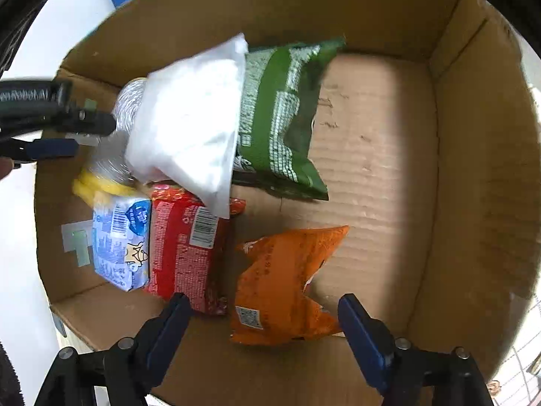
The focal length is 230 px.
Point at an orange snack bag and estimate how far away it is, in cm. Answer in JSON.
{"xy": [284, 284], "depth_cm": 11.6}
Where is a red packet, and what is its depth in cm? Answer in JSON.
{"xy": [187, 251], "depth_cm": 16.2}
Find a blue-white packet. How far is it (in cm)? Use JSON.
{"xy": [123, 243], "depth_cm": 18.8}
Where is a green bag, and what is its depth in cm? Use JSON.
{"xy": [284, 120], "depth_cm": 11.0}
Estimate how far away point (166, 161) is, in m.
0.12
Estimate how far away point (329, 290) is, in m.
0.17
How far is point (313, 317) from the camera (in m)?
0.11
